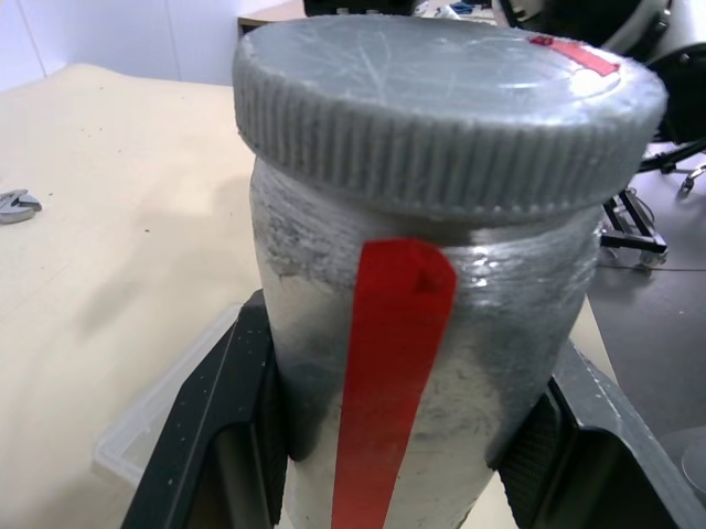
Distance of pixel x=300, y=466 from the lens? Use a full sentence.
Looking through the camera, pixel x=300, y=466 is about 7.5 cm away.
Between pixel x=490, y=396 and pixel x=119, y=256, what's closest to the camera? Use a full sentence.
Between pixel x=490, y=396 and pixel x=119, y=256, the one closer to the camera is pixel x=490, y=396.
closer one? pixel x=448, y=509 / pixel x=70, y=453
Use a full sentence.
The nearer to the camera, of pixel x=448, y=509 and pixel x=70, y=453, is pixel x=448, y=509.
Camera distance of pixel x=320, y=440? Use a full sentence.
The camera is separated from pixel x=320, y=440 by 6.5 cm.
Pixel x=427, y=473 is how far from the camera? Use a full sentence.
Seen from the camera, pixel x=427, y=473 lies at a depth of 6.4 cm.
Can you estimate how far pixel x=70, y=453 is from pixel x=427, y=473? Use a full sentence.
The distance separating pixel x=427, y=473 and pixel x=70, y=453 is roughly 21.4 cm.
Pixel x=300, y=466 is how far from pixel x=119, y=256? Use a full sentence.
Measured point to point, pixel x=119, y=256 and pixel x=300, y=466 are 31.2 cm apart.
